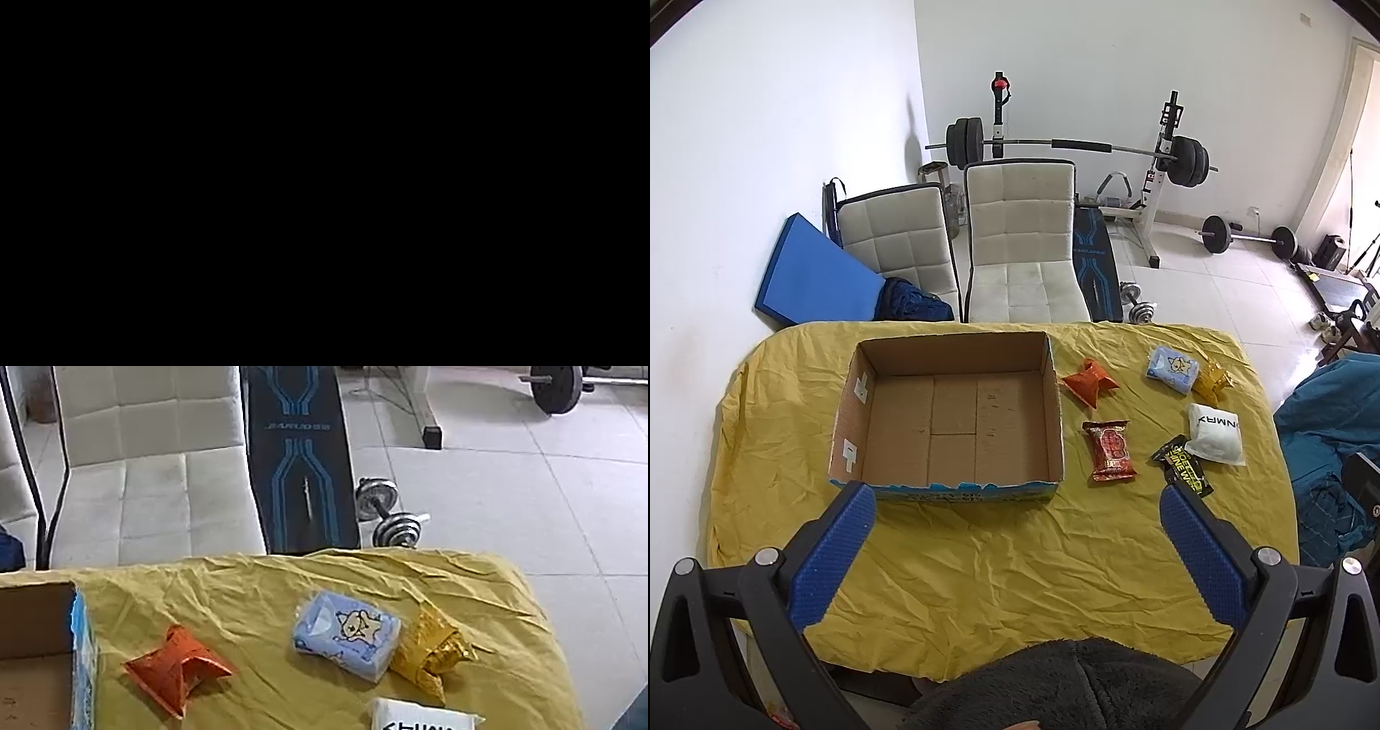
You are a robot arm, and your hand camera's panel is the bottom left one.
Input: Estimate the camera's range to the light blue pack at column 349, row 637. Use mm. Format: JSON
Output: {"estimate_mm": 645}
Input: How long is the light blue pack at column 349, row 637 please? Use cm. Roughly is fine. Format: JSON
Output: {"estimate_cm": 11}
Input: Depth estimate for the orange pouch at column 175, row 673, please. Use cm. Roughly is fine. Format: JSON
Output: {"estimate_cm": 61}
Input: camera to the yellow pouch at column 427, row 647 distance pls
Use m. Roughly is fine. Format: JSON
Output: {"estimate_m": 0.63}
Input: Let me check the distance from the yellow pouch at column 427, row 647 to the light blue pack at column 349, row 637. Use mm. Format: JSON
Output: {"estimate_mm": 80}
